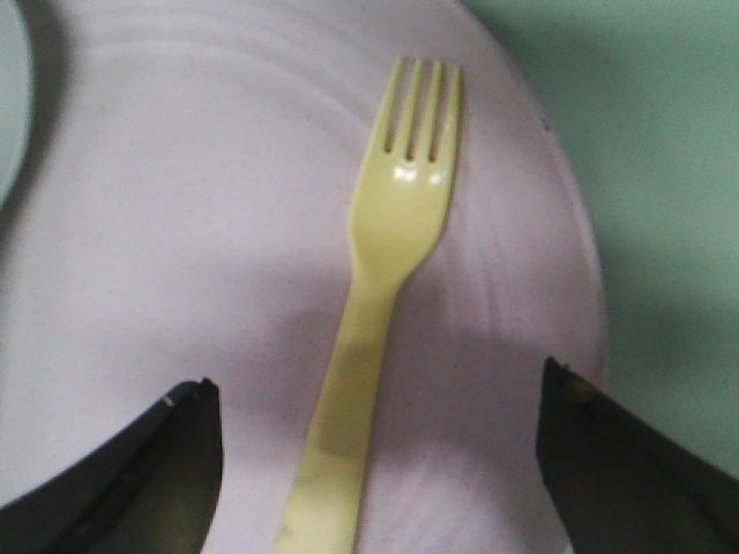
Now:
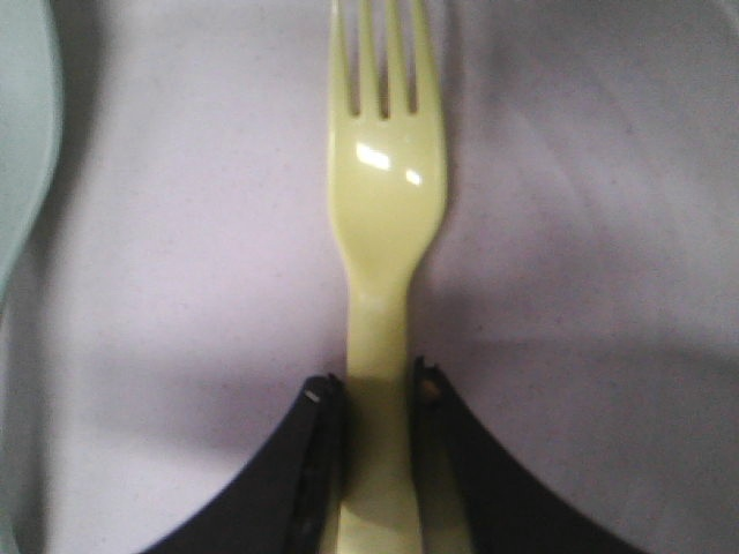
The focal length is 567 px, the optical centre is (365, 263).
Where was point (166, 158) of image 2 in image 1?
[168, 180]
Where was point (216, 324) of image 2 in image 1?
[204, 312]
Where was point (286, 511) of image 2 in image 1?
on the gripper
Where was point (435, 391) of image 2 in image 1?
on the gripper
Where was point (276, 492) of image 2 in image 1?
on the gripper
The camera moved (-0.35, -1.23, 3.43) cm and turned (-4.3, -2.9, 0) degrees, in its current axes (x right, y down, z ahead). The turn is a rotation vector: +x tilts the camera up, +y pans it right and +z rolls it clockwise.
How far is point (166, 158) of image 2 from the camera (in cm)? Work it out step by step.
In image 1: (168, 180)
Lens distortion: small
Corrected for the turn = (168, 180) rotated by (4.3, 2.9, 0) degrees = (197, 138)
Parallax in x = 197 - 166 = 31 px
Pixels from centre = 197 - 365 = -168 px
Depth = (focal length × move right - pixels from centre × move ahead) / parallax = (567 × (-0.35) - (-168) × 3.43) / 31 = (-198.45 - (-576.24)) / 31 = 377.79 / 31 = 12.2 cm
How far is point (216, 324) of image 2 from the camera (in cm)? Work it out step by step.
In image 1: (204, 312)
Lens distortion: small
Corrected for the turn = (204, 312) rotated by (4.3, 2.9, 0) degrees = (235, 269)
Parallax in y = 269 - 324 = -55 px
Pixels from centre = 269 - 263 = 6 px
Depth = (focal length × move down - pixels from centre × move ahead) / parallax = (567 × (-1.23) - 6 × 3.43) / (-55) = (-697.41 - 20.58) / (-55) = -717.99 / (-55) = 13.1 cm
